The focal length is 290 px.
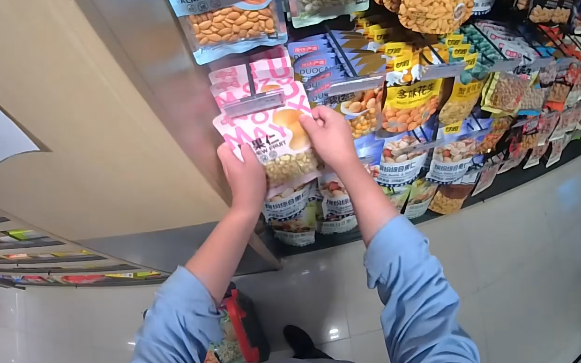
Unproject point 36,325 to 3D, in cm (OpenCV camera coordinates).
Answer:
(-198.1, 126.9, 140.5)

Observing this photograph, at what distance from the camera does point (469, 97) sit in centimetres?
61.3

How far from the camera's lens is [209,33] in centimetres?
40.6

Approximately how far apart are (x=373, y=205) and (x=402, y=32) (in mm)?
414

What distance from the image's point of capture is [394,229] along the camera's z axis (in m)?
0.407

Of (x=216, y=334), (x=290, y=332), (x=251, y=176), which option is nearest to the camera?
(x=216, y=334)

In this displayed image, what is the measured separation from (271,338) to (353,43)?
1370mm

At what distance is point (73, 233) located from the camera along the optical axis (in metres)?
0.515

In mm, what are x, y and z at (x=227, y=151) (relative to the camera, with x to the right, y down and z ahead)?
(-115, -55, 511)

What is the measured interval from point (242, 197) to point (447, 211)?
121.5cm

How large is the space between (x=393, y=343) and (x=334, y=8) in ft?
1.855

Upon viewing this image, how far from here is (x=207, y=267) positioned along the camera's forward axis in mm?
384

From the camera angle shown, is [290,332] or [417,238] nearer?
[417,238]

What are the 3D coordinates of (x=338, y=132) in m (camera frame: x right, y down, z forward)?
(0.082, -0.081, 0.472)

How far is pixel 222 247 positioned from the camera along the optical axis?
0.409 meters

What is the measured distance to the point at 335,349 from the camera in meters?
1.329

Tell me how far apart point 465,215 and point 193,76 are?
5.024 ft

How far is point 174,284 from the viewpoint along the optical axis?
13.84 inches

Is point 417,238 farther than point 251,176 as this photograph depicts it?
No

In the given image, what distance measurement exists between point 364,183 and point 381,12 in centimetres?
43.5

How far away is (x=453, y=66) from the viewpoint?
445 millimetres

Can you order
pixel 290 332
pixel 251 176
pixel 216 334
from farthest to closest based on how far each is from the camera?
pixel 290 332
pixel 251 176
pixel 216 334
